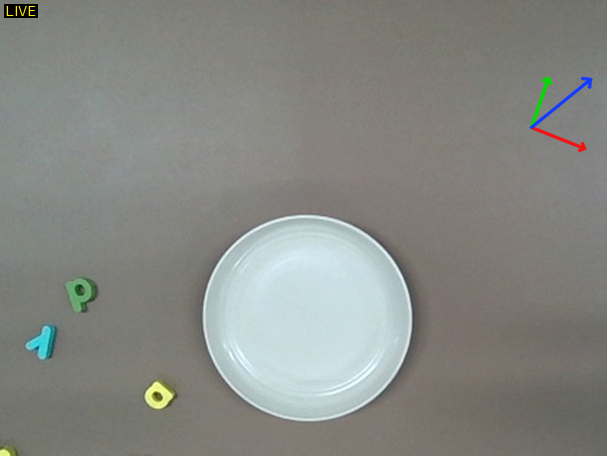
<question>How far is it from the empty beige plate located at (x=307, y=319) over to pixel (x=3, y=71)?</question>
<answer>About 38.3 centimeters, straight-line.</answer>
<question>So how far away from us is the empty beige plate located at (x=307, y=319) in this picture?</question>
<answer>The depth is 54.5 centimeters.</answer>
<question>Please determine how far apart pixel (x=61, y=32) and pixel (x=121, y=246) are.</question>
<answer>Around 21.2 centimeters, point to point.</answer>
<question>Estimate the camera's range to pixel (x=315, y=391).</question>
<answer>That's 54.5 centimeters.</answer>
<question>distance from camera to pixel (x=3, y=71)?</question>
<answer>It's roughly 58.5 centimeters from the lens.</answer>
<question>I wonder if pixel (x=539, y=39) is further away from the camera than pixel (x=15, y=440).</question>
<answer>No</answer>
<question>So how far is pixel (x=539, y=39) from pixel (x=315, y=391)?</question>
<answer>They're about 39.9 centimeters apart.</answer>
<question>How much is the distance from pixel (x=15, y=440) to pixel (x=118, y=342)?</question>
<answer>About 15.8 centimeters.</answer>
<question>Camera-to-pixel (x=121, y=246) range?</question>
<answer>Maybe 57.4 centimeters.</answer>
